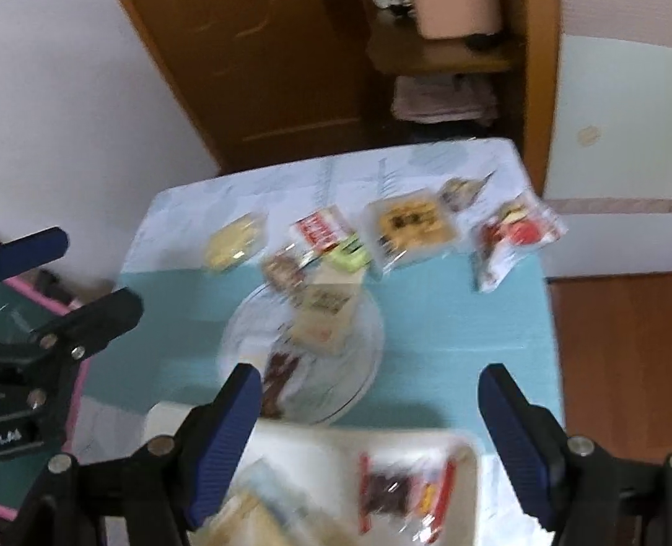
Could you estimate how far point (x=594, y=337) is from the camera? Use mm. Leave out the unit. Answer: 901
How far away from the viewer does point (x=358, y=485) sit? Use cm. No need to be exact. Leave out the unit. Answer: 32
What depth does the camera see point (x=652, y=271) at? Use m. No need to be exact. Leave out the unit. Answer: 0.89
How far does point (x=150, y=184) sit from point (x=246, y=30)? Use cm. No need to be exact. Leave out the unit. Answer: 67
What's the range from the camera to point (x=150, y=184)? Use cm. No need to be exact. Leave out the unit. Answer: 129
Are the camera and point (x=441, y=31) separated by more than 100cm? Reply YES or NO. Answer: NO
